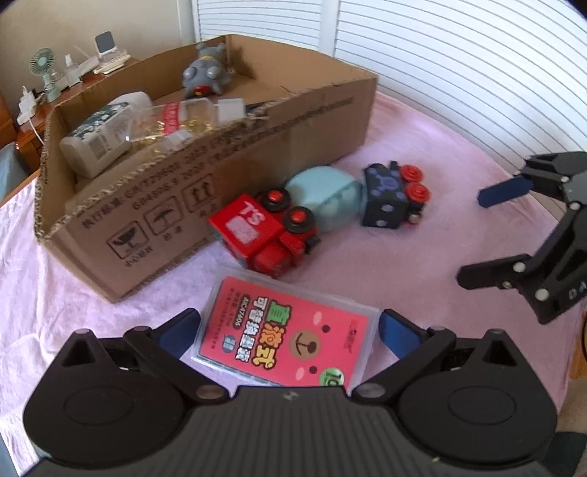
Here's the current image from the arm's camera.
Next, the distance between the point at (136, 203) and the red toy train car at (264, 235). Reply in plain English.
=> From the point at (136, 203) to the red toy train car at (264, 235) it is 71 millimetres.
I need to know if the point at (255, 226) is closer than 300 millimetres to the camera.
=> yes
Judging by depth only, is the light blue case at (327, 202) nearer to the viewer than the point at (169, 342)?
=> no
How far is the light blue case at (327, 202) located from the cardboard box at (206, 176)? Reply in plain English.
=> The cardboard box at (206, 176) lies at a distance from the light blue case at (327, 202) of about 79 millimetres.
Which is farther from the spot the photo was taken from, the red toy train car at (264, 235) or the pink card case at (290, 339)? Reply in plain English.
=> Between the red toy train car at (264, 235) and the pink card case at (290, 339), the greater distance from the camera belongs to the red toy train car.
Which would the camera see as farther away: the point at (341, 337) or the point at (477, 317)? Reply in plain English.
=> Comparing how far the point at (341, 337) and the point at (477, 317) are from the camera, the farther is the point at (477, 317).
